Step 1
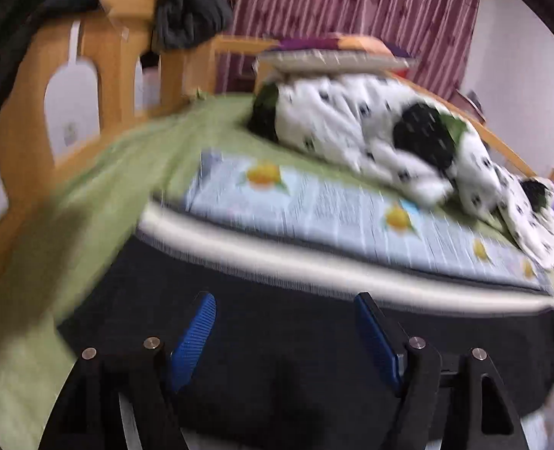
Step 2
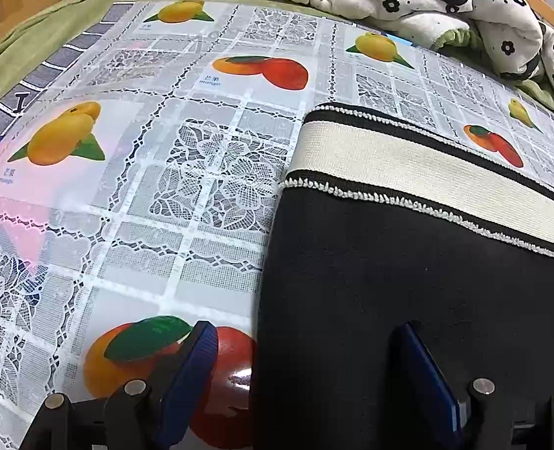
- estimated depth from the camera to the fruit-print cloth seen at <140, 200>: 15.7 cm
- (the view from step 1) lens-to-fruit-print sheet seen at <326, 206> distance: 36.6 cm
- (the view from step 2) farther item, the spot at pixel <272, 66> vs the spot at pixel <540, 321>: the spot at pixel <272, 66>
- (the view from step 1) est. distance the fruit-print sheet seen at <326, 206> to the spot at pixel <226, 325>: 24.0 cm
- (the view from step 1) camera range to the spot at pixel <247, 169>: 38.6 cm
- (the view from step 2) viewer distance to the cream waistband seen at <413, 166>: 12.9 cm
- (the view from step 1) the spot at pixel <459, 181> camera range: 43.3 cm
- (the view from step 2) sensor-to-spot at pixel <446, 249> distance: 11.8 cm
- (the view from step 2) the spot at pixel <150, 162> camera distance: 17.1 cm
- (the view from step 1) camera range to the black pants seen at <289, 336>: 20.3 cm
